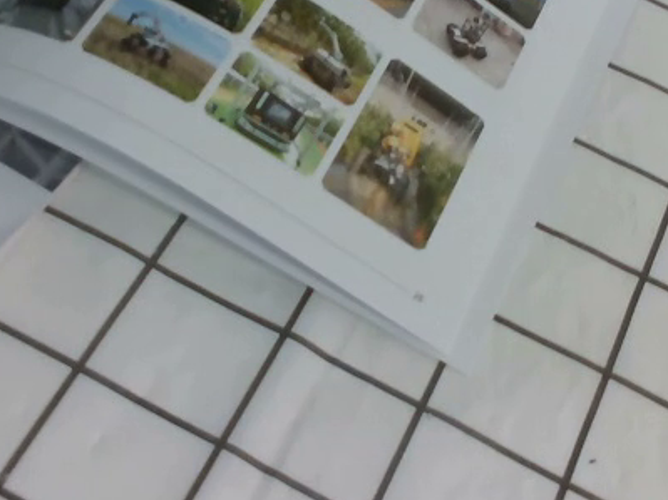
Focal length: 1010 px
The distance of the surface at (x=429, y=355) from the surface at (x=533, y=445) is about 4.2 cm.
The distance of the surface at (x=233, y=61) from the surface at (x=144, y=420) is about 11.7 cm.
The distance of the surface at (x=493, y=206) from the surface at (x=59, y=153) is about 14.4 cm.
